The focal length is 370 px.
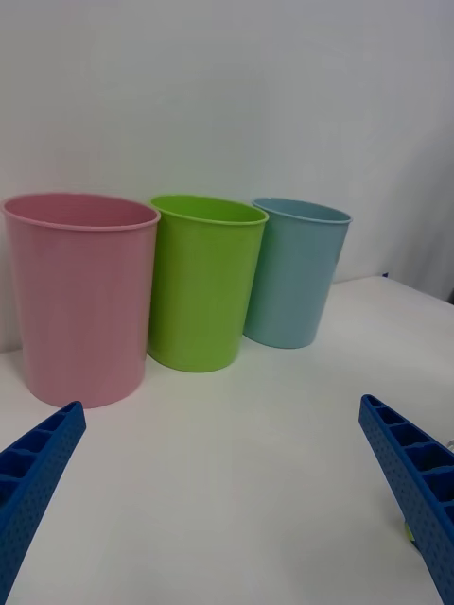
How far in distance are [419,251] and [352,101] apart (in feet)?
2.031

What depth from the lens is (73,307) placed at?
379 mm

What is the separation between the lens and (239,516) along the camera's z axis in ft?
1.114

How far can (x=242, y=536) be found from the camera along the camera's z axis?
1.055ft

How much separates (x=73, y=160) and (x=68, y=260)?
0.628ft

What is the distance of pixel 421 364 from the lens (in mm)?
633

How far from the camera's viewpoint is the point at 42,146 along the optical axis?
451 millimetres

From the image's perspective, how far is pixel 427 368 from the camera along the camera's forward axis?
2.038 feet

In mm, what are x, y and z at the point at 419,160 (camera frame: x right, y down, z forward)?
(496, -370, 944)

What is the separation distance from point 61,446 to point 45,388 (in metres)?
0.333

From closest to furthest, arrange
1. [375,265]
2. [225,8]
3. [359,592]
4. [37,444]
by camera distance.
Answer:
1. [37,444]
2. [359,592]
3. [225,8]
4. [375,265]

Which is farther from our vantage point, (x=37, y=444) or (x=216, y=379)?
(x=216, y=379)

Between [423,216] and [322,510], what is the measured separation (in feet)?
3.242

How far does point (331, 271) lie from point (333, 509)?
358 mm

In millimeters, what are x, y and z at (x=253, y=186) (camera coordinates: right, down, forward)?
(49, -211, 665)

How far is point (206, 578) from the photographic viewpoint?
288mm

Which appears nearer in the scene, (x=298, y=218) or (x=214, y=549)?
(x=214, y=549)

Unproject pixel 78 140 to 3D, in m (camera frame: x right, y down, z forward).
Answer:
(-0.187, -0.209, 0.471)

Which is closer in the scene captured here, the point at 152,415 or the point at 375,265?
the point at 152,415

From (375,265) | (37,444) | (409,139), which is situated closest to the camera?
(37,444)

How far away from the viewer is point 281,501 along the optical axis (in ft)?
1.185

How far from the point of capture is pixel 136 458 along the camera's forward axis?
0.383 meters

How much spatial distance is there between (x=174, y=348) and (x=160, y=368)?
0.129 feet
